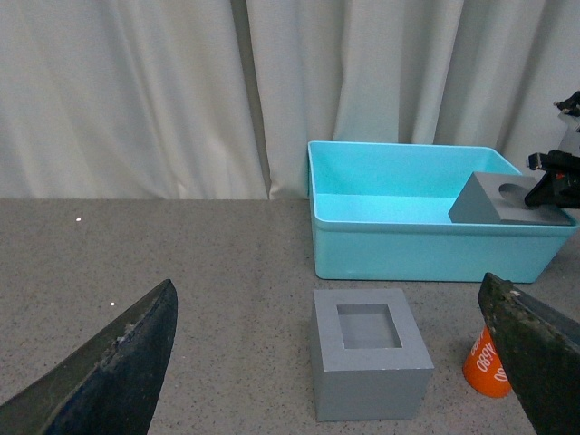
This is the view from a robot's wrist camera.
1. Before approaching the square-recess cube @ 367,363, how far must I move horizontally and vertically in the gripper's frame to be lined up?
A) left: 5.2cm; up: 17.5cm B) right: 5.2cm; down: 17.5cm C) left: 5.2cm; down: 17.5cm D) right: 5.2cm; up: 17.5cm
B
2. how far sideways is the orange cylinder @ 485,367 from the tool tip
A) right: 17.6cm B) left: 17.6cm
A
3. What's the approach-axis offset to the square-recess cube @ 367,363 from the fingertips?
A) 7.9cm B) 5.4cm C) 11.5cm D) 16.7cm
C
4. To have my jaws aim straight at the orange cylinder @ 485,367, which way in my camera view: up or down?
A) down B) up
A
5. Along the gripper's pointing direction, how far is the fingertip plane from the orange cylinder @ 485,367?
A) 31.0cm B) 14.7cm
B
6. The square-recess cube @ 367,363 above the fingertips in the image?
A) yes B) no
B
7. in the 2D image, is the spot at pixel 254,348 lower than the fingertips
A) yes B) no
A
